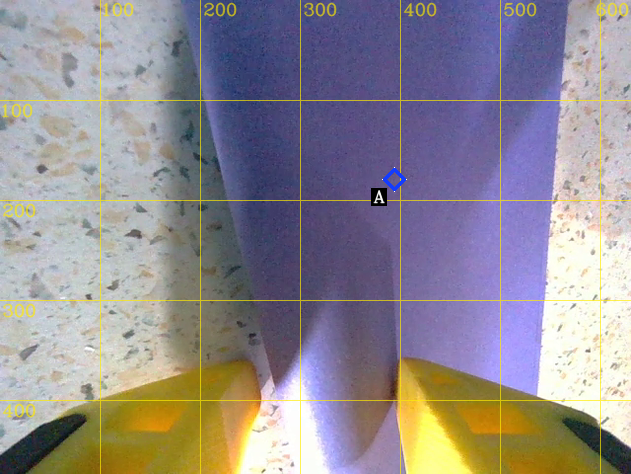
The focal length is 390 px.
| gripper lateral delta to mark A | right 1.6 cm |
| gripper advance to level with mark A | 1.4 cm |
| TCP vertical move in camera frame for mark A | up |
